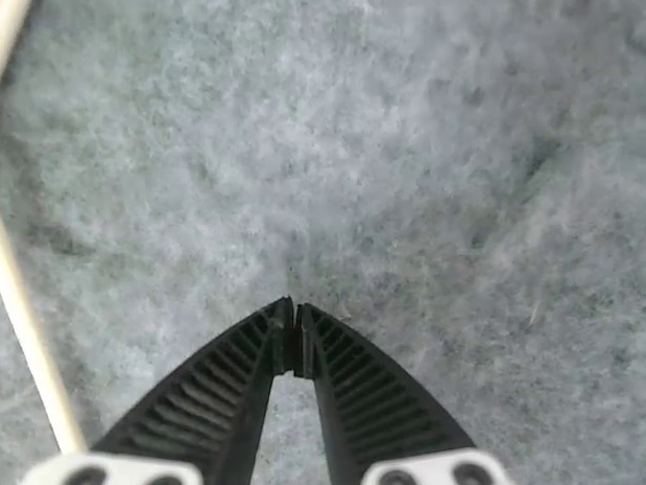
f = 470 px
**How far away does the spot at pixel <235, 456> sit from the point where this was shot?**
8 cm.

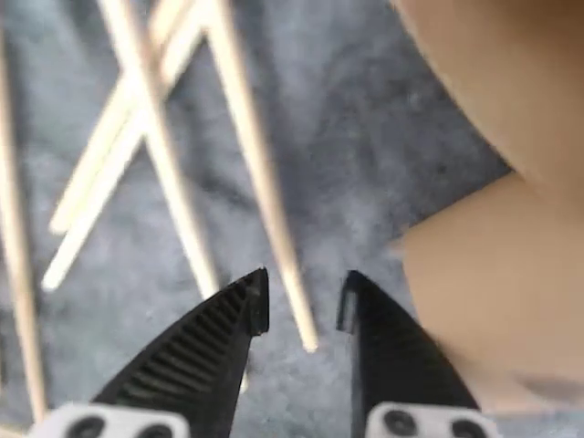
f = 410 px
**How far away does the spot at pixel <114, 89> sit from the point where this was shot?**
11 cm.

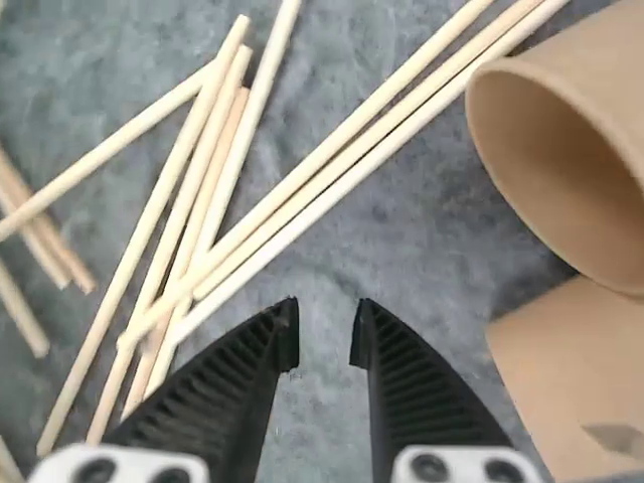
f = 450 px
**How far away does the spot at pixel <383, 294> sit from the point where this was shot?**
18 cm.

